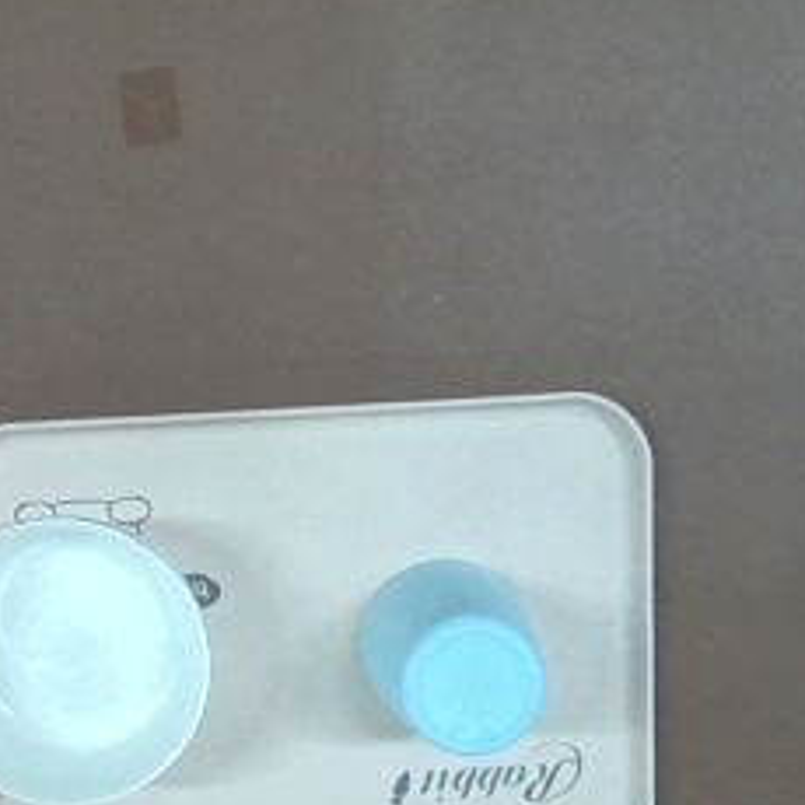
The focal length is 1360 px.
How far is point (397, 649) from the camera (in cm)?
53.9
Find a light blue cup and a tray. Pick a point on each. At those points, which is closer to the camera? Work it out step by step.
Light blue cup: at (446, 642), depth ≈ 51.5 cm
Tray: at (306, 796), depth ≈ 61.6 cm
Compare the depths: 51.5 < 61.6
Closer: light blue cup
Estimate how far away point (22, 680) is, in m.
0.590
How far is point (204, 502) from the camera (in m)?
0.594
